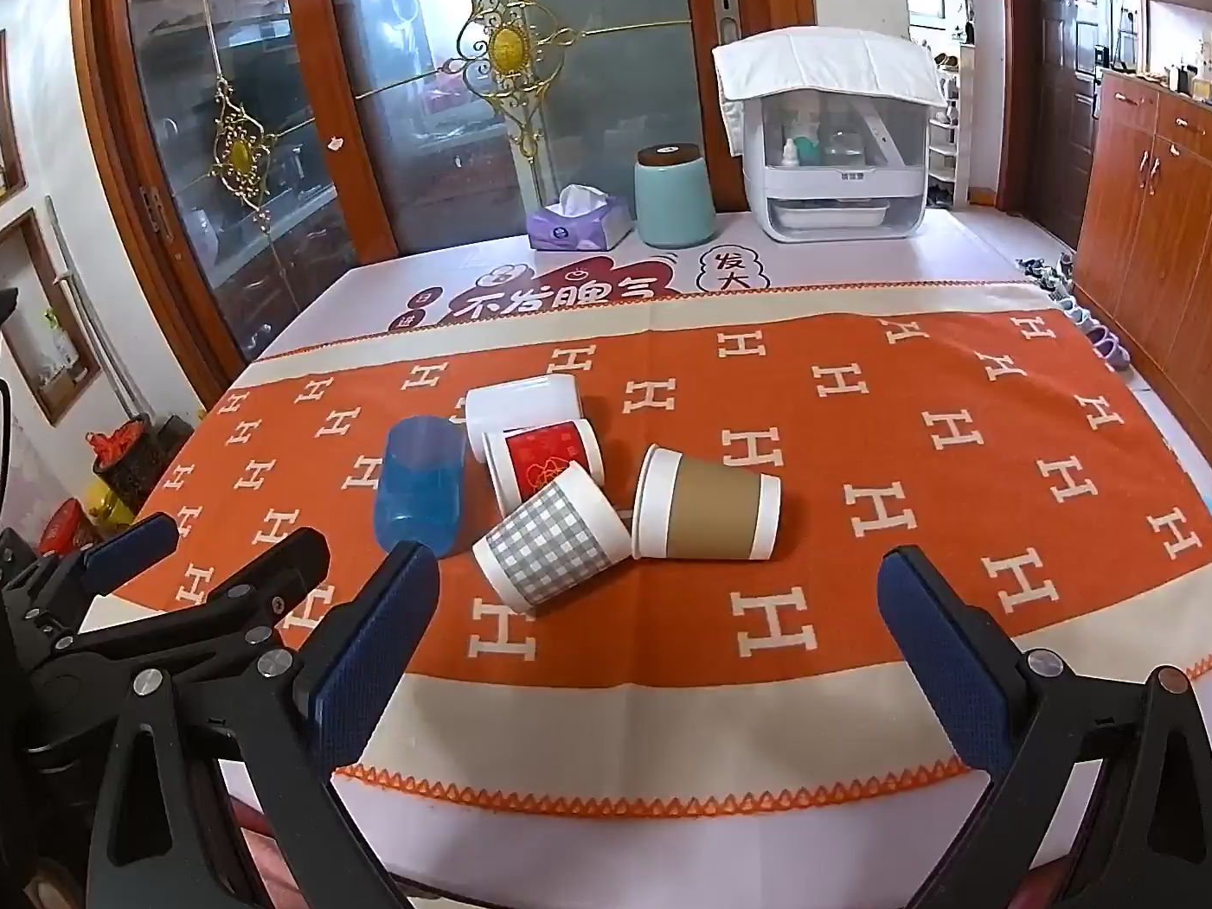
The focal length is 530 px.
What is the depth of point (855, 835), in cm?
19.1
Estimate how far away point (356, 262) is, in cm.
103.0
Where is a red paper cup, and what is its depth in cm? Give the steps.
Pixel: (526, 459)
Edges: (490, 476), (598, 444)
Apparent size = sqrt((598 - 490)^2 + (476 - 444)^2) = 113 px
True size ≈ 8.0 cm
Depth = focal length * true size / apparent size = 530 * 8.0 / 113 = 37.5 cm
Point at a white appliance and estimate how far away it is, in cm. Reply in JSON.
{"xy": [829, 112], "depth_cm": 61.6}
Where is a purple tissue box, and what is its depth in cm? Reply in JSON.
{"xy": [598, 229], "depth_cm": 75.8}
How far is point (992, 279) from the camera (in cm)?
59.4
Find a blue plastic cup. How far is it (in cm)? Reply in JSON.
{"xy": [425, 451], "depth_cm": 38.1}
